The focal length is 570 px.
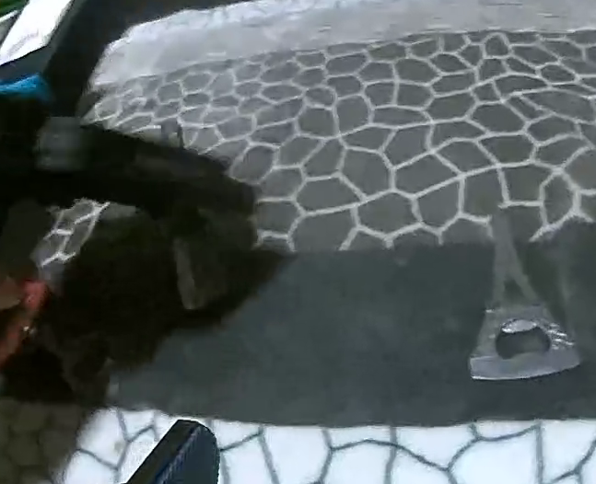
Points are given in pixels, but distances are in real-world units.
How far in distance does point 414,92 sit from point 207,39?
259 mm

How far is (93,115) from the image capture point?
48.1 cm

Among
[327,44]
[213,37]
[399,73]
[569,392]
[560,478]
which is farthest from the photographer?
[213,37]

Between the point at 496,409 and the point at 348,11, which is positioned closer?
the point at 496,409

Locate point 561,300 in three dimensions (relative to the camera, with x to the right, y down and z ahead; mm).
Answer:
(110, 25, 219)

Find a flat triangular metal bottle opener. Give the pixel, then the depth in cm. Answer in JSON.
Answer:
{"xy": [520, 347], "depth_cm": 21.0}

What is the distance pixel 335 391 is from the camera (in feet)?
0.73

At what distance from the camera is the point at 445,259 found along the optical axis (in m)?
0.26

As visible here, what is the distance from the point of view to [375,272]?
26.2 cm

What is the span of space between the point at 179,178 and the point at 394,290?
106 mm

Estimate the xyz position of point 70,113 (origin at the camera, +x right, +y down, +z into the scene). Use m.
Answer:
(-0.090, -0.048, 0.202)

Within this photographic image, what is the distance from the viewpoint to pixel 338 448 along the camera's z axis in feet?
0.67

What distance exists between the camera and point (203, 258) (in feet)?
0.93

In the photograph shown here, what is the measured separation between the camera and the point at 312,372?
0.23m

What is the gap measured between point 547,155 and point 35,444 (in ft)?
1.01

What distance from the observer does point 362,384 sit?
0.726 feet

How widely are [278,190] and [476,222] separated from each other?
117 millimetres

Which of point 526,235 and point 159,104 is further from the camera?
point 159,104
